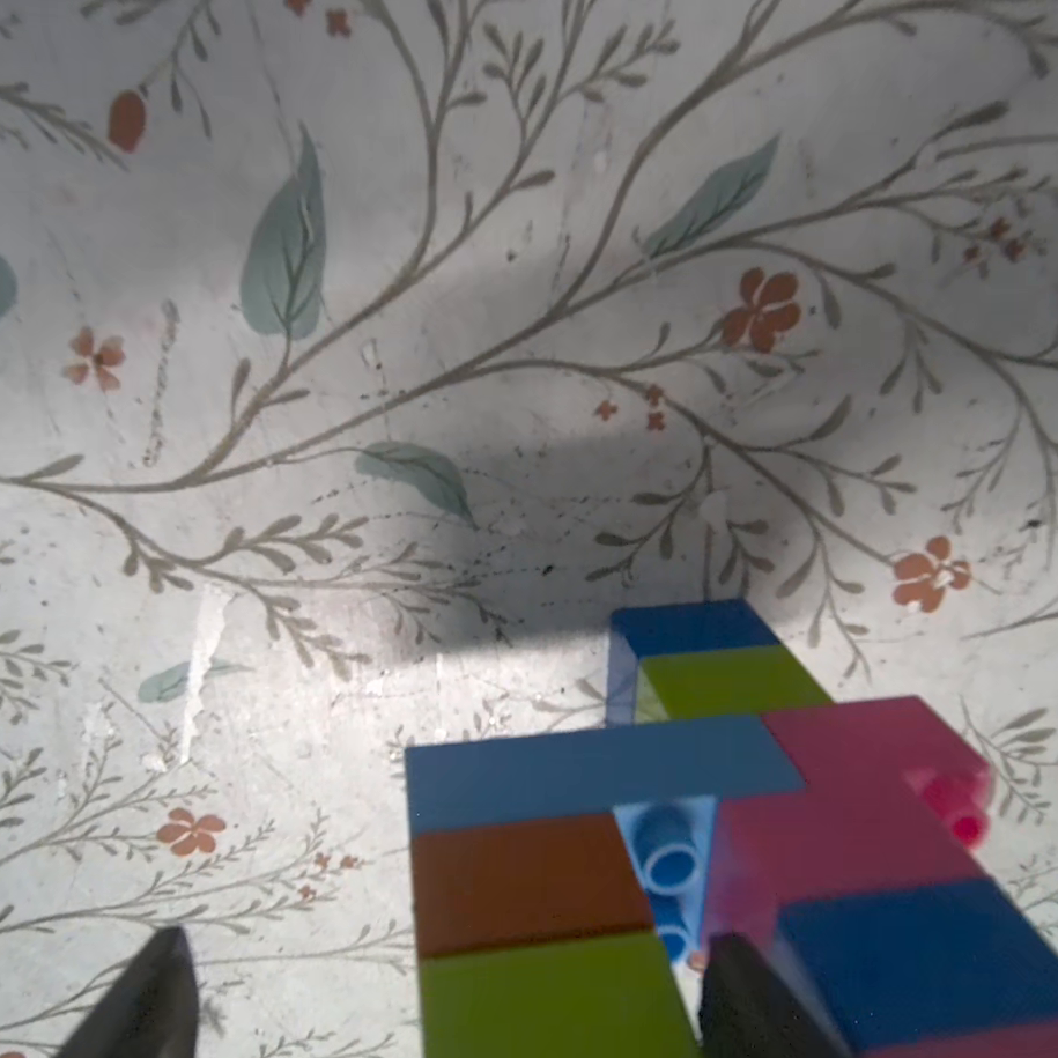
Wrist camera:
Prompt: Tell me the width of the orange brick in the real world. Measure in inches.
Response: About 0.6 inches.

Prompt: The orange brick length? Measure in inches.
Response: About 1.2 inches.

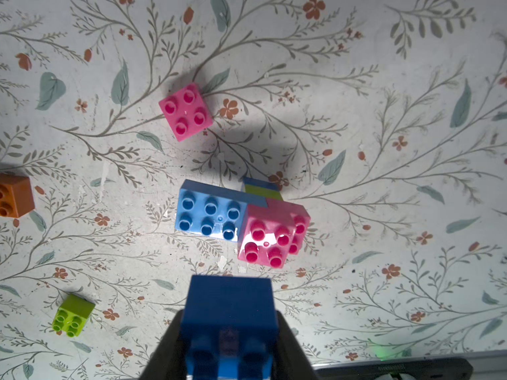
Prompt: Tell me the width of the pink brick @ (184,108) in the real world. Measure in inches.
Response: About 1.3 inches.

